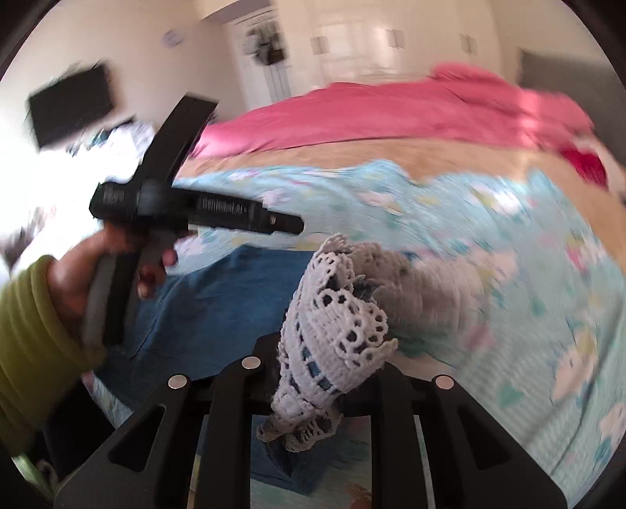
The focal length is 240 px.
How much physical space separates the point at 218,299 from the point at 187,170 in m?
0.796

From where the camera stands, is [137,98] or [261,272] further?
[137,98]

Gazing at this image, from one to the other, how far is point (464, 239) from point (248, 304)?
0.270m

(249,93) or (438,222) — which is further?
(249,93)

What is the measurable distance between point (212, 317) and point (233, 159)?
26.73 inches

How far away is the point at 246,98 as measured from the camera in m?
2.950

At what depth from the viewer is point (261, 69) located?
2.582 metres

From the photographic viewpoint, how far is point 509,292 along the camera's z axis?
0.183m

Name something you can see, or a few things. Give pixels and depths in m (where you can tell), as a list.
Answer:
- bed [352,156]: 0.548 m
- dark screen [71,103]
- pants [218,297]: 0.256 m

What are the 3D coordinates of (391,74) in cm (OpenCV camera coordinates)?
(85.4, -192.7, 187.5)

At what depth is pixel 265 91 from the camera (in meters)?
2.832

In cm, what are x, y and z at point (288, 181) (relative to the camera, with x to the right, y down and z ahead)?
(-4.6, -15.8, 48.2)

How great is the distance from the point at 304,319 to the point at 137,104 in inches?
96.46

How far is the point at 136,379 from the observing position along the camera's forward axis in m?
0.187

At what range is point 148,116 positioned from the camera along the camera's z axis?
1557mm

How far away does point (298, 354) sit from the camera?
0.227ft

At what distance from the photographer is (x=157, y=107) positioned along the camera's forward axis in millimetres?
1609

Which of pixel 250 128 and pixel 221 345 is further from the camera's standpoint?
pixel 250 128
